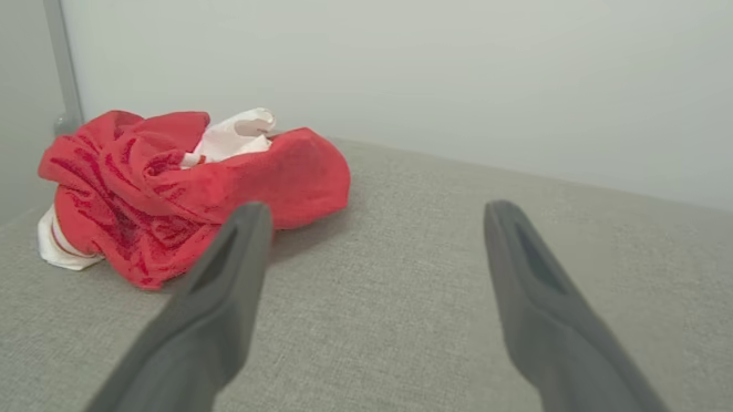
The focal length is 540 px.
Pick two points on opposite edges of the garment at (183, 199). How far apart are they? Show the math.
Real span ≈ 18.1 cm
Endpoints: (54, 201), (346, 197)
Apparent span = sqrt((346 - 54)^2 + (201 - 197)^2) = 292 px
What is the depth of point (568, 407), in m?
0.067
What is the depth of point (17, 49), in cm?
74.3
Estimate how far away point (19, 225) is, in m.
0.399
